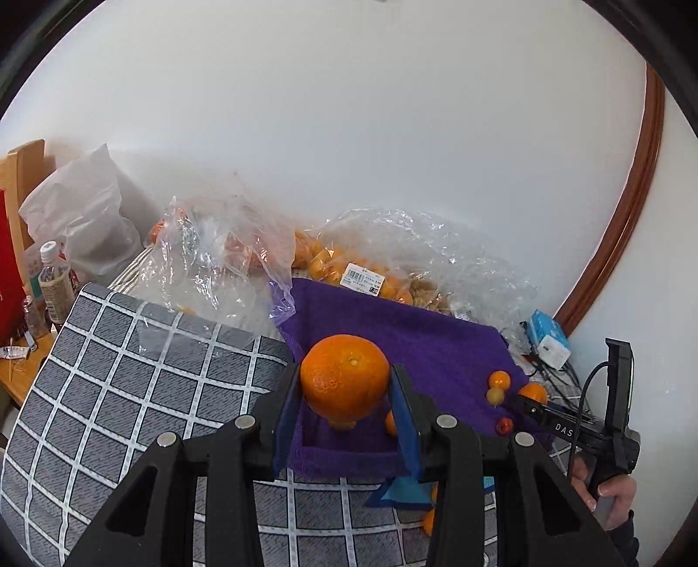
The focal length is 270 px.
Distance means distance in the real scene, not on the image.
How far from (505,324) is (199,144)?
2.169ft

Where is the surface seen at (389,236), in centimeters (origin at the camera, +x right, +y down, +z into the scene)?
(6.9, -10.4, 40.2)

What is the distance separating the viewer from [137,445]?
5.21 inches

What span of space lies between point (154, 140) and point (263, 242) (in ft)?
1.078

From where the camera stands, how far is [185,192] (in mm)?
387

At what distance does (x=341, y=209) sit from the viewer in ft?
1.412

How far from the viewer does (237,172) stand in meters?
0.381

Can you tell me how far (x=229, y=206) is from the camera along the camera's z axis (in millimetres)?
295

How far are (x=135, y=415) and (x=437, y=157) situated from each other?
0.522m

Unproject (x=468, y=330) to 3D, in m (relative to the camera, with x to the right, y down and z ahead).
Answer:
(0.189, 0.042, 0.380)

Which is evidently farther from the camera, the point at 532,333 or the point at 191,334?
the point at 532,333

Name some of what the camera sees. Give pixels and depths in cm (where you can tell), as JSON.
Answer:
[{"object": "bottle", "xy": [55, 279]}, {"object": "white bag", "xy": [83, 218]}, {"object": "purple towel", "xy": [428, 340], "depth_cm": 36.2}]

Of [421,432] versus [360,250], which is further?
[360,250]

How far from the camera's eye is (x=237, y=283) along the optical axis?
27.3 centimetres

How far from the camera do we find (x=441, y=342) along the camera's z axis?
368 mm

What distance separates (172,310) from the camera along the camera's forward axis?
229 mm

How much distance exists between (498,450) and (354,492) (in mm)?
157

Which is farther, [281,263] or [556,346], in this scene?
[556,346]
